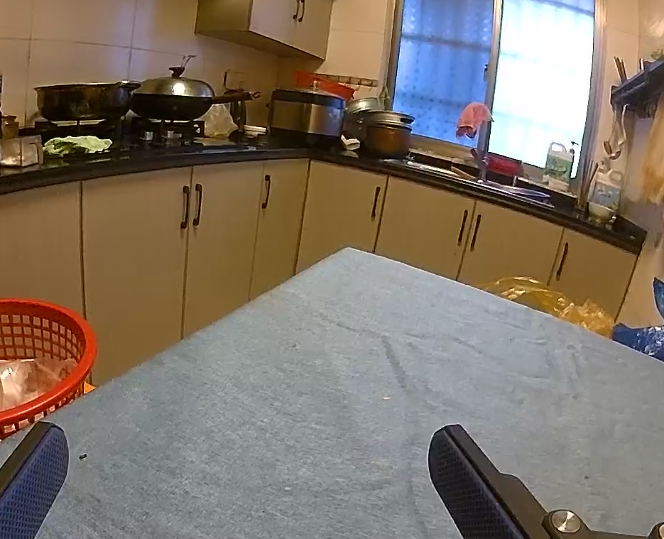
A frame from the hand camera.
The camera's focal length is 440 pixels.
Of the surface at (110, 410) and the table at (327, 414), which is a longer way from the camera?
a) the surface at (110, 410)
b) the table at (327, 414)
b
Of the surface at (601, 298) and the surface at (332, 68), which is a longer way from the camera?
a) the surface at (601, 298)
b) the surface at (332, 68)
b
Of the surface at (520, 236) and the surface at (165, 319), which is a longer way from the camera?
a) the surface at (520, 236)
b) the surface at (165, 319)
a
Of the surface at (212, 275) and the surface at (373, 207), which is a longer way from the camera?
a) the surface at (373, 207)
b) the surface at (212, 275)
a
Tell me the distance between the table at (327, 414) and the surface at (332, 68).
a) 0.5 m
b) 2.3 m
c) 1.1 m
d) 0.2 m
b
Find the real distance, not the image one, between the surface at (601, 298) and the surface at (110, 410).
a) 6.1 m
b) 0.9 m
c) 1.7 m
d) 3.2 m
c
